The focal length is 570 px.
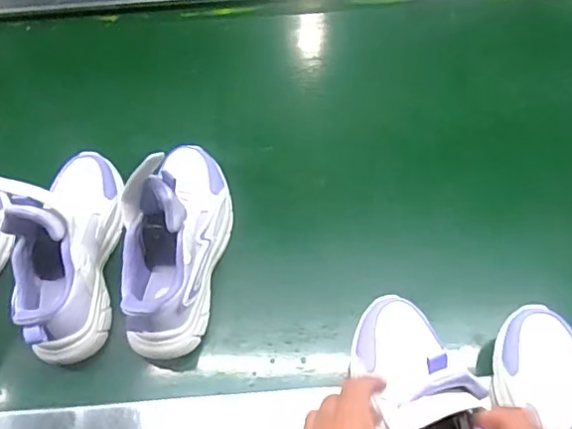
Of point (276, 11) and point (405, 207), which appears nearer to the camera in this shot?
point (405, 207)

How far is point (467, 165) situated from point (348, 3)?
31.2 cm

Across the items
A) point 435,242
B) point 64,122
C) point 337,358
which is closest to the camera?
point 337,358

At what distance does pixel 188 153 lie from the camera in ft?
2.203

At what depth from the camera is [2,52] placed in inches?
33.92

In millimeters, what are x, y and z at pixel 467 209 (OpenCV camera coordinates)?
(220, -7, 679)

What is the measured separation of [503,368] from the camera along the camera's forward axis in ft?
1.739

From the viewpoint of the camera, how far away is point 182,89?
0.809 metres

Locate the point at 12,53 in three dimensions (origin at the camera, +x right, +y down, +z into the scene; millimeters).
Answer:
(-407, -240, 856)

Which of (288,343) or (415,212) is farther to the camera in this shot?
(415,212)

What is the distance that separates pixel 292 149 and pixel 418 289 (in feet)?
0.773

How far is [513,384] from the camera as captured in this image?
510mm

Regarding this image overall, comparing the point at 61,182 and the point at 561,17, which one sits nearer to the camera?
the point at 61,182

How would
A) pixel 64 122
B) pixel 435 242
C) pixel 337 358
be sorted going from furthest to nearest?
pixel 64 122, pixel 435 242, pixel 337 358

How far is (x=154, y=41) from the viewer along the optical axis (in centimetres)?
84.9

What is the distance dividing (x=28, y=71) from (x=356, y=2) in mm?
489

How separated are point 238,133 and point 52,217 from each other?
0.897 ft

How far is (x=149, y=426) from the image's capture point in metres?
0.563

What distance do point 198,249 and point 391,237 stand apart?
233 mm

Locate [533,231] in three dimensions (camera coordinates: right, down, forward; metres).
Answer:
(0.292, 0.021, 0.657)

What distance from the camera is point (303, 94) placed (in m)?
0.759

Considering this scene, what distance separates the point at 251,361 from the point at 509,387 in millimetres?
259

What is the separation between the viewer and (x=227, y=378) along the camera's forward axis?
0.600m
